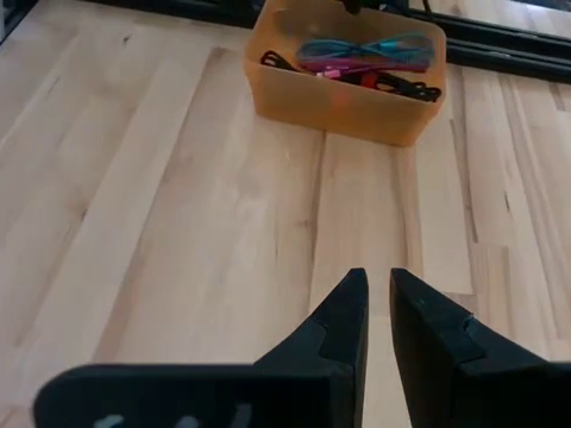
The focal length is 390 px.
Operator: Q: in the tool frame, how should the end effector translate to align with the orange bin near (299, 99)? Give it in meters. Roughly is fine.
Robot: left 0.05 m / up 0.03 m
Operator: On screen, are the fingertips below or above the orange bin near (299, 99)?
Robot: below
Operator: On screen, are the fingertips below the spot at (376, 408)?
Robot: no
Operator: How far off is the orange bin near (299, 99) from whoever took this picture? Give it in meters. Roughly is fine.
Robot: roughly 0.35 m
